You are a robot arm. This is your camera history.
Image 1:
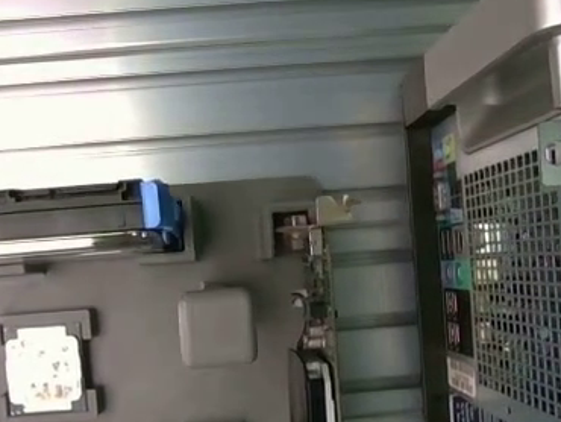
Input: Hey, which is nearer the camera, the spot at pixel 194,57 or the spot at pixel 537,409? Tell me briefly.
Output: It looks like the spot at pixel 537,409 is nearer.
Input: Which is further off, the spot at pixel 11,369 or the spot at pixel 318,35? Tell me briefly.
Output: Probably the spot at pixel 318,35.
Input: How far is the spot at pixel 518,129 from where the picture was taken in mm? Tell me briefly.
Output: Close to 269 mm.
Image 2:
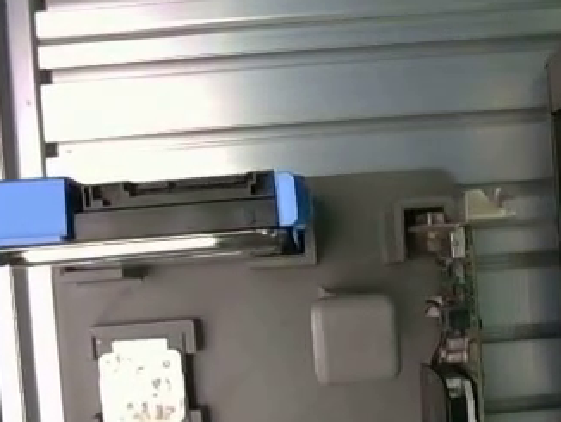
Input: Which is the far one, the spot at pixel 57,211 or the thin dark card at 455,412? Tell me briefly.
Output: The thin dark card at 455,412 lies farther out.
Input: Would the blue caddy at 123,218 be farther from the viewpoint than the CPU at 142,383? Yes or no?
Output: No
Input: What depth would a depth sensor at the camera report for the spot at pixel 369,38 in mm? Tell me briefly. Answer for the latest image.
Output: 377 mm or so.
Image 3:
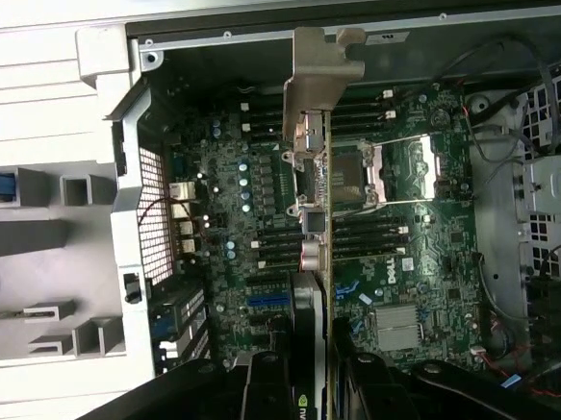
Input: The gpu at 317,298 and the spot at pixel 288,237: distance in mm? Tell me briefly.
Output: Around 247 mm.
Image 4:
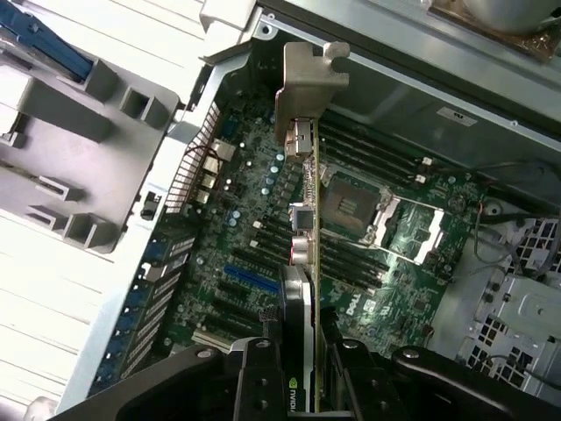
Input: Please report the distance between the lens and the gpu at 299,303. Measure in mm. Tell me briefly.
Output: Estimated at 139 mm.
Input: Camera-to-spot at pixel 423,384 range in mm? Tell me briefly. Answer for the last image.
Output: Looks like 97 mm.
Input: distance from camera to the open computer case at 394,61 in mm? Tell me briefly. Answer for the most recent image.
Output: 240 mm from the camera.
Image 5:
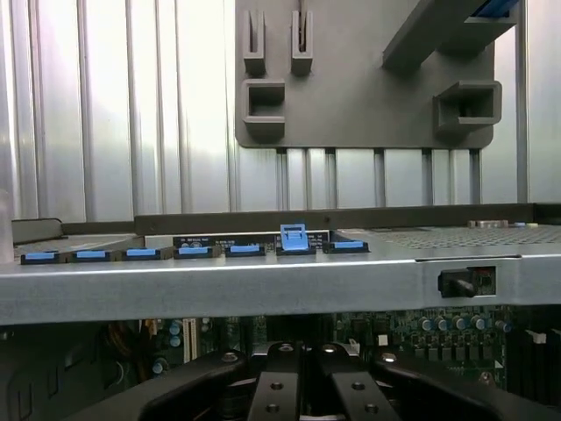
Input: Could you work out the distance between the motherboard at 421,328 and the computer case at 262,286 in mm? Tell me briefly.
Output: They're about 195 mm apart.
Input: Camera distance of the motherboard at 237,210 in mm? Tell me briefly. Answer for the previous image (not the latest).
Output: The camera is 385 mm from the motherboard at 237,210.
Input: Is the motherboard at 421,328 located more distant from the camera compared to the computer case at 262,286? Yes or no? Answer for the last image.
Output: Yes
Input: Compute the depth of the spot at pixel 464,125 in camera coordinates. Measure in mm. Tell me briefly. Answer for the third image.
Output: Estimated at 386 mm.
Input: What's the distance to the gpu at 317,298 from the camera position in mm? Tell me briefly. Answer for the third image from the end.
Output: 139 mm or so.
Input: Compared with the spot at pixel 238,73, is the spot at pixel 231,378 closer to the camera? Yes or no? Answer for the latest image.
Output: Yes
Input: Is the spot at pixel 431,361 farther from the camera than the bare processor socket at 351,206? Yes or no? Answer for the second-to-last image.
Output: No
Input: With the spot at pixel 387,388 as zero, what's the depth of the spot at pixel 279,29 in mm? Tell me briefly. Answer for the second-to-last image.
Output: The spot at pixel 279,29 is 156 mm farther back.
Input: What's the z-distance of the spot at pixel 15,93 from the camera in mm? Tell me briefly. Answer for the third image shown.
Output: Depth: 411 mm.
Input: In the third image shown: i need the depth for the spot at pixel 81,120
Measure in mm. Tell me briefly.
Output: Estimated at 411 mm.
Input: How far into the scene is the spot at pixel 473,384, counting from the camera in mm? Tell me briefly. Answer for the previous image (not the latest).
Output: Close to 90 mm.
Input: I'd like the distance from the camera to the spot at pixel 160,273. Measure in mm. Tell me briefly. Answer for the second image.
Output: 365 mm.
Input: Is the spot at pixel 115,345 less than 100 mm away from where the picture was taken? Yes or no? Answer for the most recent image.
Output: No
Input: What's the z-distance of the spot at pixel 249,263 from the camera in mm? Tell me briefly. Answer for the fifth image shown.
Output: About 120 mm from the camera.
